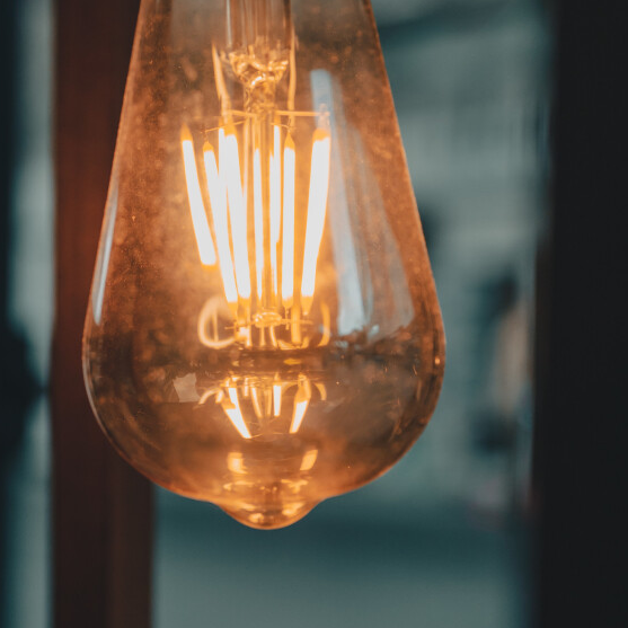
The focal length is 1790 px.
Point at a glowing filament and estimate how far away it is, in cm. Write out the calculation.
Position in the image: (236, 211)
Opposite edges: (228, 135), (245, 299)
Apparent size = √((245 - 228)² + (299 - 135)²) = 165 px
True size ≈ 2.9 cm
Distance from the camera = focal length · true size / apparent size = 1790 · 2.9 / 165 = 31.5 cm
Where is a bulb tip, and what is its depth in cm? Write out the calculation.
Position in the image: (268, 514)
Opposite edges: (226, 513), (316, 506)
Apparent size = √((316 - 226)² + (513 - 506)²) = 90 px
True size ≈ 1.6 cm
Distance from the camera = focal length · true size / apparent size = 1790 · 1.6 / 90 = 31.8 cm
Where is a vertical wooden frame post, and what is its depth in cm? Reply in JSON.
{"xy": [86, 158], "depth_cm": 41.4}
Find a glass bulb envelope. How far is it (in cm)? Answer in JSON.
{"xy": [263, 213], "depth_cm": 31.7}
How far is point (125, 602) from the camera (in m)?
0.423
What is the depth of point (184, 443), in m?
0.308
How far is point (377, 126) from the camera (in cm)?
32.0
